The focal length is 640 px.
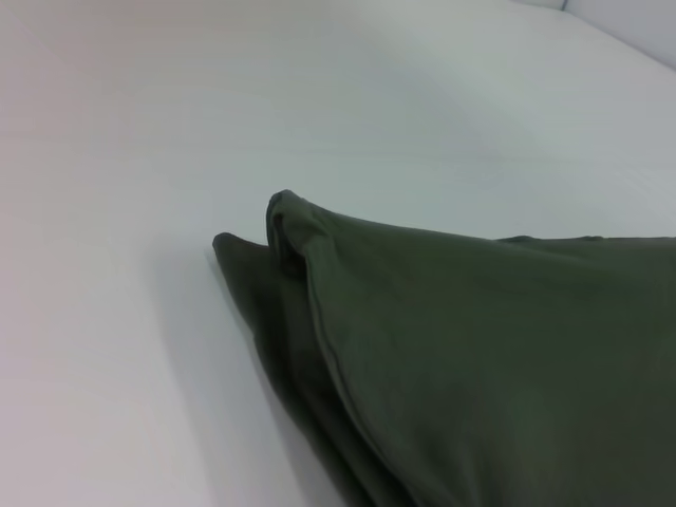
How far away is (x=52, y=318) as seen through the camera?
0.895 ft

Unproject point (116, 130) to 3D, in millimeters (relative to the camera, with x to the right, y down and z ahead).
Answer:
(-138, -82, 417)

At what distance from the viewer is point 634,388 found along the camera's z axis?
1.110ft

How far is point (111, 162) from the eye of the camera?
386mm

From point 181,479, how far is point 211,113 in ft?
1.019

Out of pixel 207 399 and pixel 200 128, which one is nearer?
pixel 207 399

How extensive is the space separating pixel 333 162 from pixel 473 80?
12.66 inches

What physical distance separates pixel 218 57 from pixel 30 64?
163 millimetres

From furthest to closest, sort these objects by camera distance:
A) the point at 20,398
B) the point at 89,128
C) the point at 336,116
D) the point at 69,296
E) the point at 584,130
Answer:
the point at 584,130
the point at 336,116
the point at 89,128
the point at 69,296
the point at 20,398

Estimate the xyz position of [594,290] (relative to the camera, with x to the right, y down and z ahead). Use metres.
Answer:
(0.159, 0.020, 0.392)

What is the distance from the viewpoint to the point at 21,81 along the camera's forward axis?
1.442ft

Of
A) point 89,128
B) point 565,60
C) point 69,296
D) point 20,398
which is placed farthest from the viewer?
point 565,60

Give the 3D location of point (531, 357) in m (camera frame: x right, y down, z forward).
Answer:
(0.104, 0.052, 0.334)

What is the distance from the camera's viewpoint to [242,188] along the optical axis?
0.398 m

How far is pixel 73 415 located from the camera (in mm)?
237

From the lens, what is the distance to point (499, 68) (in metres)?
0.781

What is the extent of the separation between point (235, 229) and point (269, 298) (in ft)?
0.206

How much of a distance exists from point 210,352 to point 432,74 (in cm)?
50.6

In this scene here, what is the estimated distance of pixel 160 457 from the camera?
0.232 m

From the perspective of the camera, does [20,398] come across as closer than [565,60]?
Yes

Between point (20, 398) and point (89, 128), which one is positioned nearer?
point (20, 398)

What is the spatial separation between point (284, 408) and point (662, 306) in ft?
0.861

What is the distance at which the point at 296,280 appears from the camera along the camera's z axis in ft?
1.077
